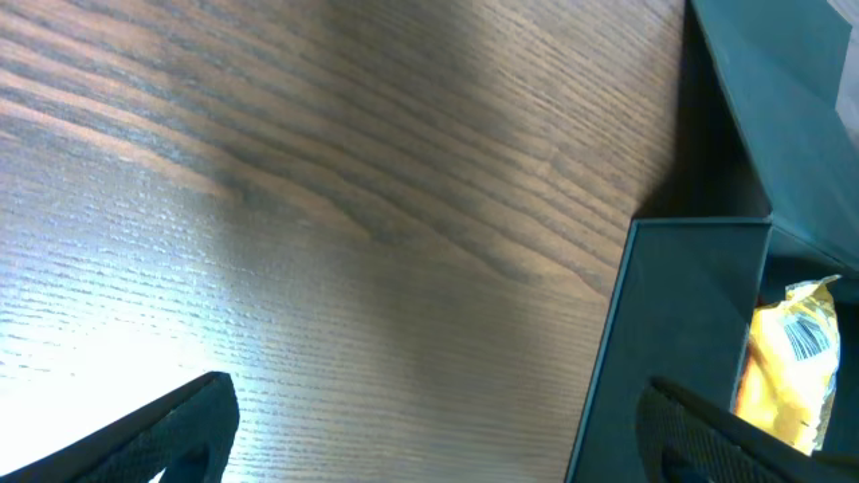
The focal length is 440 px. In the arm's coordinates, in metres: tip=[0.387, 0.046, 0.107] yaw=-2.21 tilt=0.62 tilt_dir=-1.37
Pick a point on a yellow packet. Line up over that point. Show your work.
Yellow packet: at (785, 395)
Going straight down, the gripper lands at: (321, 310)
Gap right in the picture ≈ 0.217 m
Gap up in the picture ≈ -0.044 m
Picture right, in the arm's axes = (cos(yaw), sin(yaw)) = (cos(-2.21), sin(-2.21)) = (-0.597, -0.803)
Picture up, in the arm's axes = (-sin(yaw), cos(yaw)) = (0.803, -0.597)
Move = gap right × picture right + gap up × picture up = 0.217 × (-0.597, -0.803) + (-0.044) × (0.803, -0.597) = (-0.165, -0.148) m
New position = tip + move = (0.387, 0.046) + (-0.165, -0.148) = (0.222, -0.102) m
Distance to move = √((-0.165)² + (-0.148)²) = 0.222 m
Lined up before the move (within 0.02 m)? 0.222 ≥ 0.02, so no
